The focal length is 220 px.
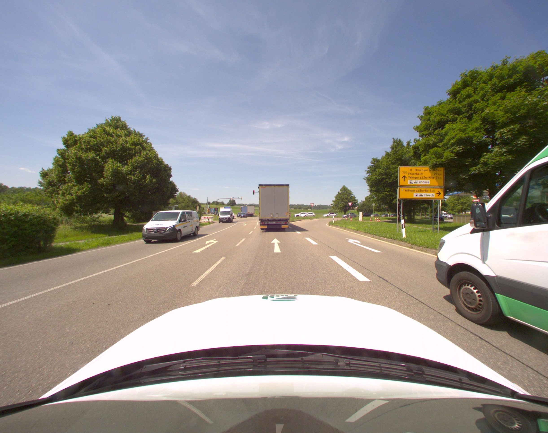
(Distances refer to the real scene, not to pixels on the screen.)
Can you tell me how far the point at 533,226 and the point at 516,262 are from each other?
433mm

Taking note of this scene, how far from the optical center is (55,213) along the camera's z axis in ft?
32.7

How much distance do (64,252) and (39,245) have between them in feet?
2.96

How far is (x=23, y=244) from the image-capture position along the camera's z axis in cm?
846

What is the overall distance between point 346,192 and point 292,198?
60.9m

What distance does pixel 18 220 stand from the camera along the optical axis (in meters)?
8.09

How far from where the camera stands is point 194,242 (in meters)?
12.1

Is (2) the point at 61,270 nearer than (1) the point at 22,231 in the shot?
Yes

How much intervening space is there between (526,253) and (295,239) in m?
10.5

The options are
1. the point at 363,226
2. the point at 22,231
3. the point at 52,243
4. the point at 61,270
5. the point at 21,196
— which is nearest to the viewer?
the point at 61,270

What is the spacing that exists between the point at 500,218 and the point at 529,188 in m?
0.39

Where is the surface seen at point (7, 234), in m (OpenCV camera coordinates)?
(-9.54, 0.63, 7.97)

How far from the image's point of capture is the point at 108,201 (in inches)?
750

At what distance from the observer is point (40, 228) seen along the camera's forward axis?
9.00 m

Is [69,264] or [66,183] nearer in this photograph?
[69,264]

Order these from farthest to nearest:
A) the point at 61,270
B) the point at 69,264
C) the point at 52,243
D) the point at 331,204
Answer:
the point at 331,204 → the point at 52,243 → the point at 69,264 → the point at 61,270

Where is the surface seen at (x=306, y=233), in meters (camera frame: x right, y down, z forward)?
(2.56, 1.29, 16.61)

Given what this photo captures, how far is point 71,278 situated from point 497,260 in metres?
8.28

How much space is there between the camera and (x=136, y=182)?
19647mm

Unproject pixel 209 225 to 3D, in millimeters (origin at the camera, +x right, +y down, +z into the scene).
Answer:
(-9043, 1251, 30935)

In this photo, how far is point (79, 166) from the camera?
1798 centimetres

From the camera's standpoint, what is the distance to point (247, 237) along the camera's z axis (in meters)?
14.5

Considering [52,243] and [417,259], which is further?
[52,243]
